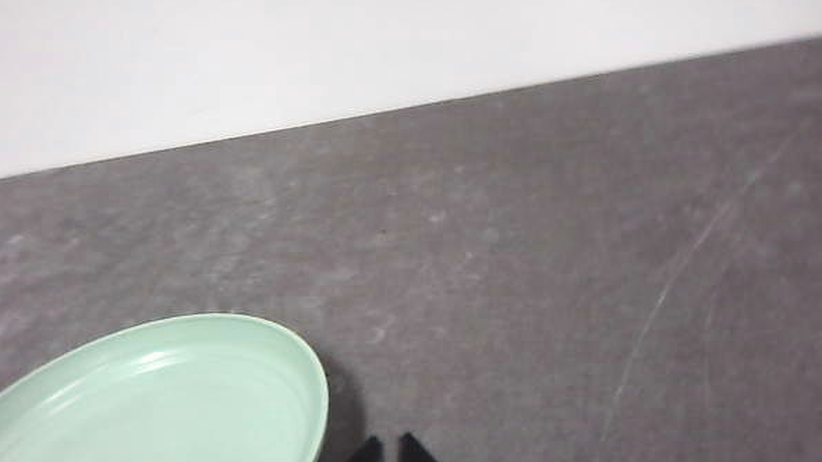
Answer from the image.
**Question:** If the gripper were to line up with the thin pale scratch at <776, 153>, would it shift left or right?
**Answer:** right

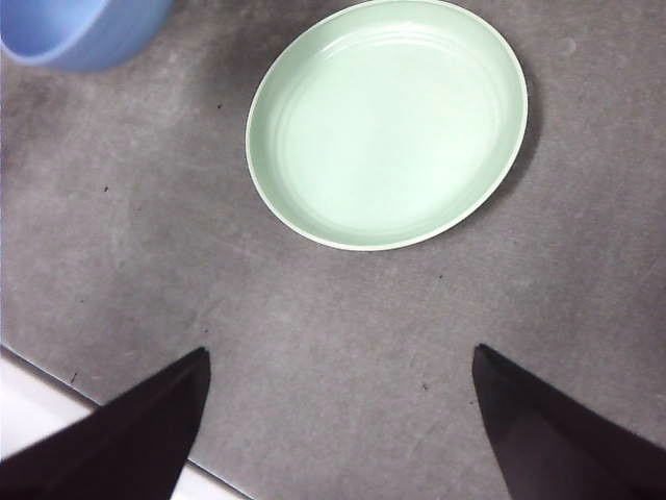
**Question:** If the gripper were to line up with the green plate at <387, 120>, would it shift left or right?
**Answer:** right

